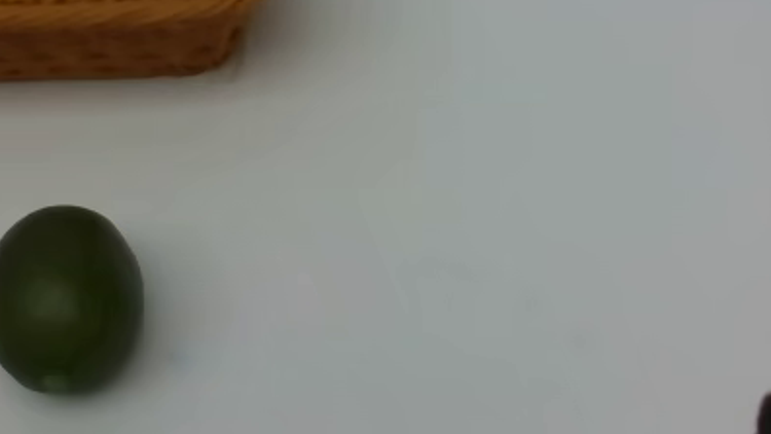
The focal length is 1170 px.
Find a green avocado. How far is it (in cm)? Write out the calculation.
Location: (65, 294)
Endpoints: (62, 207), (62, 394)
Size in the image = 394 - 207 = 187 px
Real size ≈ 7.0 cm
Depth = focal length * real size / size in the image = 1170 * 7.0 / 187 = 43.8 cm
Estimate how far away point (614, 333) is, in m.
0.433
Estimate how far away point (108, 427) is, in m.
0.428
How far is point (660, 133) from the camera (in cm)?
49.9
